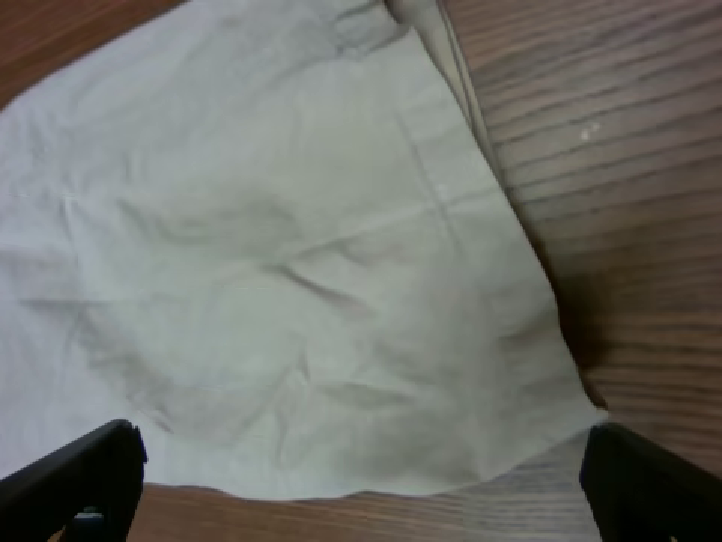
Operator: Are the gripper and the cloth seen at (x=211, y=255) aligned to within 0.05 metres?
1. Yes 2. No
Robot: 2
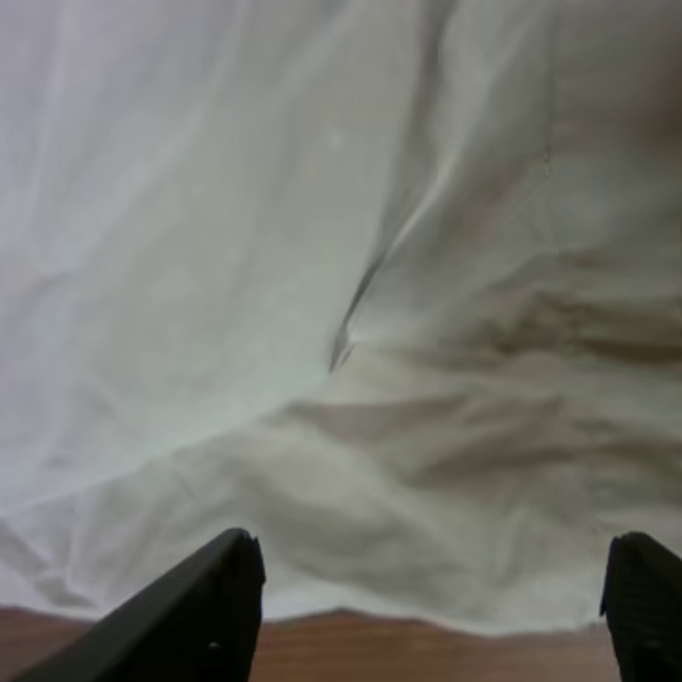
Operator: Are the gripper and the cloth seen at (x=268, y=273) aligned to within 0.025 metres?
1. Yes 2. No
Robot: 2
